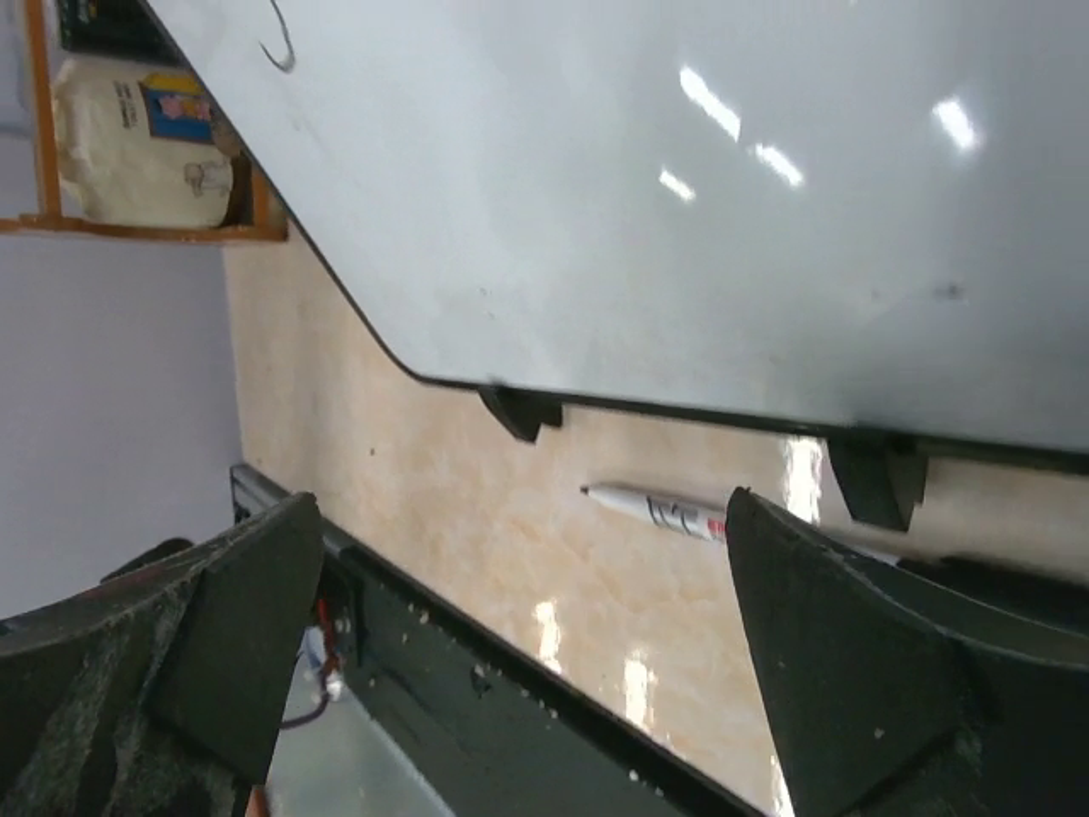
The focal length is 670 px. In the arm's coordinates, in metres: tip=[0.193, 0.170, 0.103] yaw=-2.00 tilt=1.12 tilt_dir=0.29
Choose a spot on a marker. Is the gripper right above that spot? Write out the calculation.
Marker: at (698, 519)
Where the gripper would land: (776, 457)
Error right in the picture ≈ -0.028 m
Error up in the picture ≈ -0.026 m
Picture right, in the arm's axes = (cos(yaw), sin(yaw)) = (cos(-2.00), sin(-2.00)) = (-0.416, -0.909)
Picture up, in the arm's axes = (-sin(yaw), cos(yaw)) = (0.909, -0.416)
Move = error right * picture right + error up * picture up = -0.028 * (-0.416, -0.909) + (-0.026) * (0.909, -0.416) = (-0.012, 0.036) m
Target = tip + move = (0.193, 0.170) + (-0.012, 0.036) = (0.181, 0.206) m
Distance to move = sqrt((-0.012)^2 + 0.036^2) = 0.038 m
Lined up (within 0.02 m)? 0.038 >= 0.02, so no
